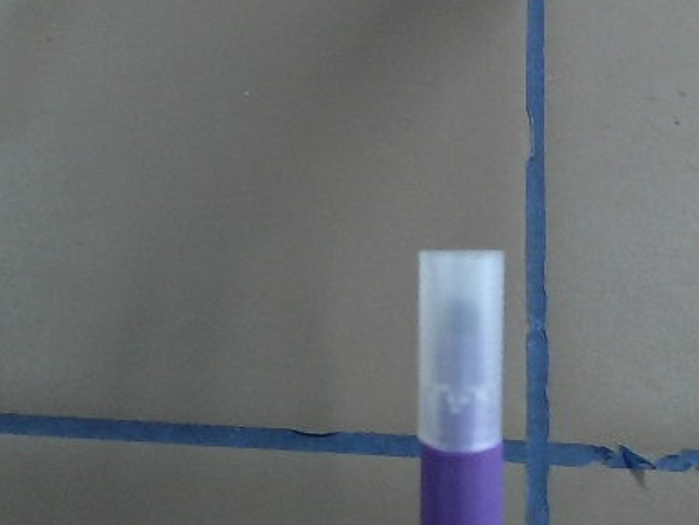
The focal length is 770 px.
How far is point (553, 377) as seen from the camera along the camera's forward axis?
0.34m

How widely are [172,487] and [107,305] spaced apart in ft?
0.35

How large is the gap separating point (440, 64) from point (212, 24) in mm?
155

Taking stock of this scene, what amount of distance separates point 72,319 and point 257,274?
9.7 centimetres

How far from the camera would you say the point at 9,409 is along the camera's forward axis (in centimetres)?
37.8

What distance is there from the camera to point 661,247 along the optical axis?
1.192 ft

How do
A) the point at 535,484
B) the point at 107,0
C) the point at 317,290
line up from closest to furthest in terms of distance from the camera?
1. the point at 535,484
2. the point at 317,290
3. the point at 107,0

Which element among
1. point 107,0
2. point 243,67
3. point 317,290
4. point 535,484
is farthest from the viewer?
point 107,0

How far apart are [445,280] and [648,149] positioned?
0.31m

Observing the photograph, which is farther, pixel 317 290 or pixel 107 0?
pixel 107 0

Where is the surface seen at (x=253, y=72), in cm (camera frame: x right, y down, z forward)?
(-5.8, -11.5, 47.8)

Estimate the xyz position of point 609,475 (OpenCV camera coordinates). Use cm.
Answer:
(10.8, 8.8, 30.9)

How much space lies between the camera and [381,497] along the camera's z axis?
321mm

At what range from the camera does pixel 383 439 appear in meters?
0.34

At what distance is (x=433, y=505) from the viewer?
0.434ft

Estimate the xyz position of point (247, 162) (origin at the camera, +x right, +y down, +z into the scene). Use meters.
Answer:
(-0.057, -0.056, 0.439)

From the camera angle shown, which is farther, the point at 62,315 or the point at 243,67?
the point at 243,67

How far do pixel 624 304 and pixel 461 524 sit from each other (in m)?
0.25

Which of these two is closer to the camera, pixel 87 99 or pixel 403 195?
pixel 403 195

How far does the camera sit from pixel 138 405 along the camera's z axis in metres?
0.37

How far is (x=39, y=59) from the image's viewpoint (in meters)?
0.52

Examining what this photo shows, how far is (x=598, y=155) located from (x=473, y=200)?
0.07m

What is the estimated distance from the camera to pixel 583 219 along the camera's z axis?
38.0cm
